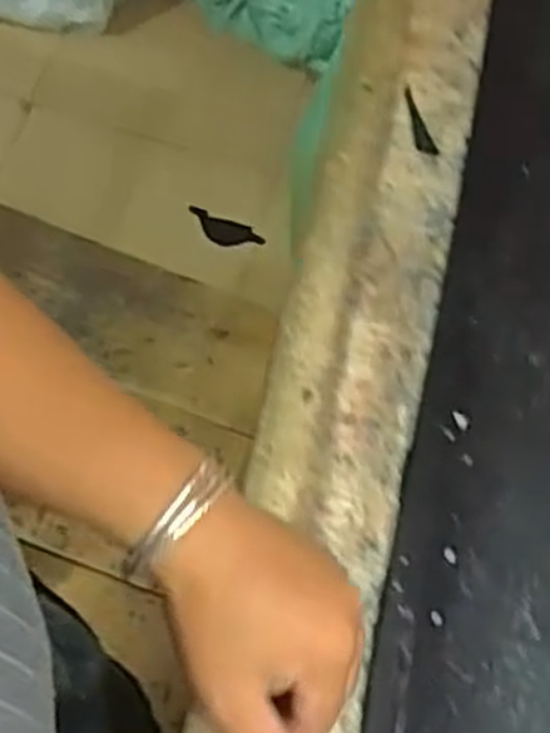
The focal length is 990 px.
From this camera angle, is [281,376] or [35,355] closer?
[35,355]

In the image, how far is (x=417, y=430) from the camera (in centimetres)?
57.3

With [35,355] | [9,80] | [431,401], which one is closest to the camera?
[35,355]

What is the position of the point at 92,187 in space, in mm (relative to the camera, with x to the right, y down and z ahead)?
(-330, -324, 1787)

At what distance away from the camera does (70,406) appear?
1.336ft

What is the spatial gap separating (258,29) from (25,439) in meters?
1.35

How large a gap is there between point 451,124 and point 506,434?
22.2 cm

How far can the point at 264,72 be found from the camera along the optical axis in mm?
1692

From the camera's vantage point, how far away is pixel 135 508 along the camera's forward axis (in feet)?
1.34

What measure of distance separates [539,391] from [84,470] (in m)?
0.32

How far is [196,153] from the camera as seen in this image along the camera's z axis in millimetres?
1747

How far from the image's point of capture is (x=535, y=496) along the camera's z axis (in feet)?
1.87

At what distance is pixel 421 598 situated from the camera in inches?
20.62

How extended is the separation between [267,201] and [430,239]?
1.13 m

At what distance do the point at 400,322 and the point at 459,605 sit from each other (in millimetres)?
171

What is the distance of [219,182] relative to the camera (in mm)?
1751

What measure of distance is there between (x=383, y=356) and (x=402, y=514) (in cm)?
9.6

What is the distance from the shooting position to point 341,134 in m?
0.60

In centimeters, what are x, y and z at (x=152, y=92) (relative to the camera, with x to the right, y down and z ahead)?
(-21.6, -48.5, 174.4)

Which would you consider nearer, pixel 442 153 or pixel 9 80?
pixel 442 153

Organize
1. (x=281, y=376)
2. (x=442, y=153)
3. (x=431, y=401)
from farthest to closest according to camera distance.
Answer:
(x=442, y=153)
(x=431, y=401)
(x=281, y=376)

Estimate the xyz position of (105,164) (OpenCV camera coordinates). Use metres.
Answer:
(-0.303, -0.363, 1.777)
